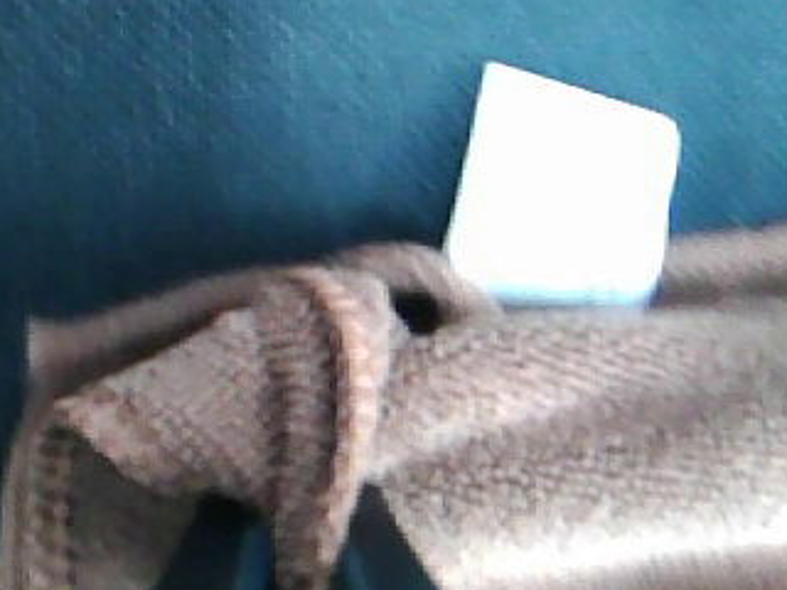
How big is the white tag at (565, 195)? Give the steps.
True size ≈ 2.7 cm
Endpoints: (541, 302), (590, 91)
Size in pixels = sqrt((590 - 541)^2 + (302 - 91)^2) = 217 px
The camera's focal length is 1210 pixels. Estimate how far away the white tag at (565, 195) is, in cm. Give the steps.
Distance from the camera = focal length * true size / size in pixels = 1210 * 2.7 / 217 = 15.1 cm
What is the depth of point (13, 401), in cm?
13.9
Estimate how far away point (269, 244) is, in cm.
14.6
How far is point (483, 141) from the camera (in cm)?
15.1
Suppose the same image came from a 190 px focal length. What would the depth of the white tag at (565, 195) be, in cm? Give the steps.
Distance from the camera = focal length * true size / size in pixels = 190 * 2.7 / 217 = 2.4 cm
